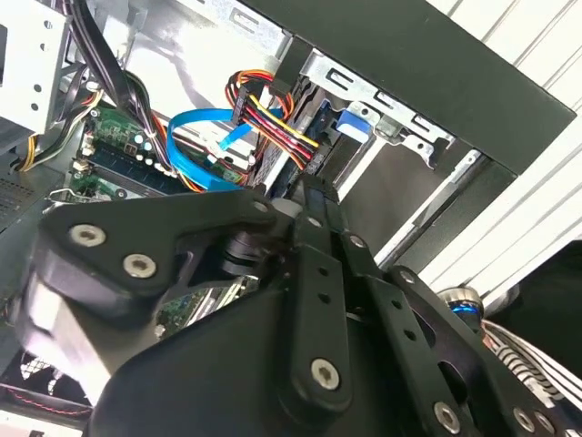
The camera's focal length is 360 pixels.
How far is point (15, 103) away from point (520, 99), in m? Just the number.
0.235
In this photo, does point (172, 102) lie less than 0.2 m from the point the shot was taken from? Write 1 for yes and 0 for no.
0
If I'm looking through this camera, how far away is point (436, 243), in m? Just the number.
0.204
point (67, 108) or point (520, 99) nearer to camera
point (520, 99)
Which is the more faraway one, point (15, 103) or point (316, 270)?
point (15, 103)
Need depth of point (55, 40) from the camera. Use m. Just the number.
0.156
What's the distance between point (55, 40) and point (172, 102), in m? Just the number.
0.181
